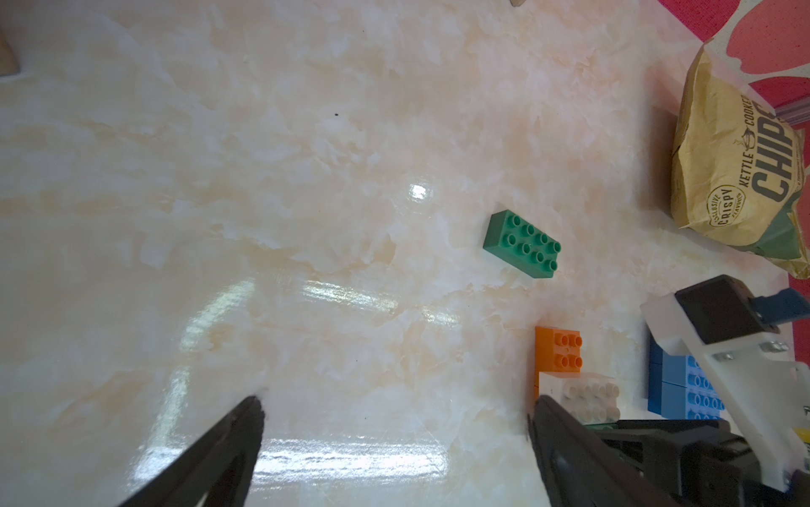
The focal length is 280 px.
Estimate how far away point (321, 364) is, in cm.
18.3
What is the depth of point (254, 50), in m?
0.19
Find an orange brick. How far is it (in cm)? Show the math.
Location: (558, 344)
Edge pixels: (536, 353), (580, 354)
Apparent span = sqrt((580 - 536)^2 + (354 - 353)^2) = 44 px
Physical span: about 3.7 cm
Depth = focal length * physical span / apparent span = 280 * 3.7 / 44 = 23.5 cm
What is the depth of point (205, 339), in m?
0.16
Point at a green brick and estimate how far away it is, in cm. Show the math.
Location: (516, 241)
Edge pixels: (489, 225), (557, 265)
Apparent span = sqrt((557 - 489)^2 + (265 - 225)^2) = 79 px
Physical span: about 6.8 cm
Depth = focal length * physical span / apparent span = 280 * 6.8 / 79 = 24.1 cm
